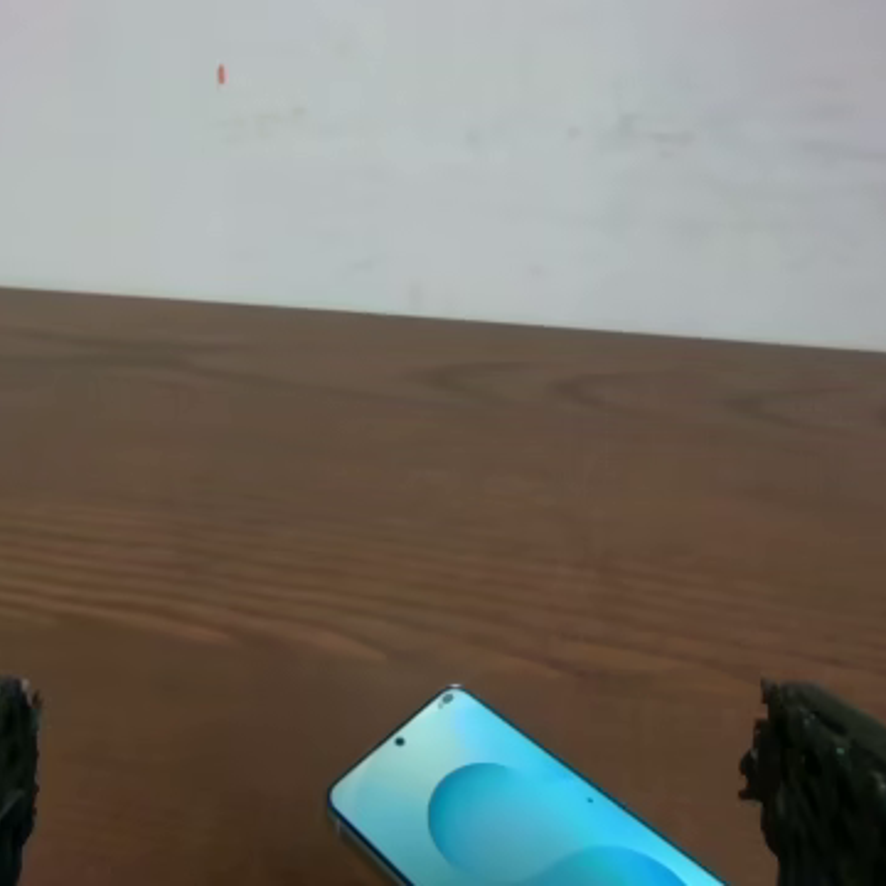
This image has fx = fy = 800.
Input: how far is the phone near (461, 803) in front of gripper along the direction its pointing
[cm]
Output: 11.1 centimetres.
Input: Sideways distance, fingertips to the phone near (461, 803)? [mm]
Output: 23 millimetres right.
